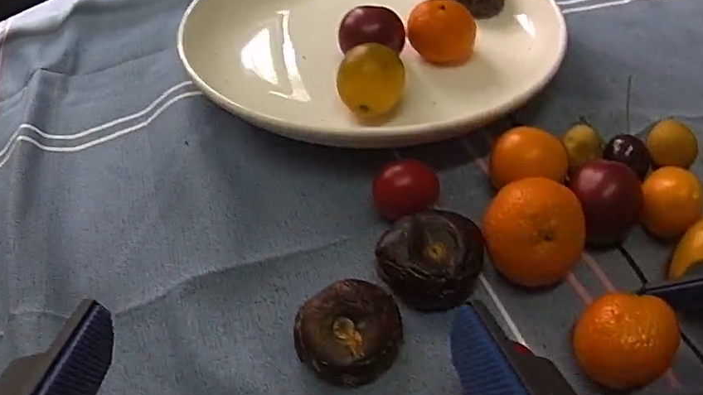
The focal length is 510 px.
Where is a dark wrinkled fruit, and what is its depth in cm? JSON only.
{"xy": [433, 252], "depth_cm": 19.9}
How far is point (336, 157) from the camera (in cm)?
27.2
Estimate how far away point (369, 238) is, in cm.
23.2
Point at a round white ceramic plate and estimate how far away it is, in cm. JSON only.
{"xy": [257, 40], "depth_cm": 35.3}
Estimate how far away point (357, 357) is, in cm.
17.6
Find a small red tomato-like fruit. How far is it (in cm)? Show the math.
Pixel: (404, 189)
Endpoints: (372, 198), (437, 177)
Span in the image = √((437 − 372)² + (198 − 177)²) = 68 px
Actual span ≈ 3.2 cm
Distance from the camera = focal length × actual span ÷ span in the image = 510 × 3.2 ÷ 68 = 24.0 cm
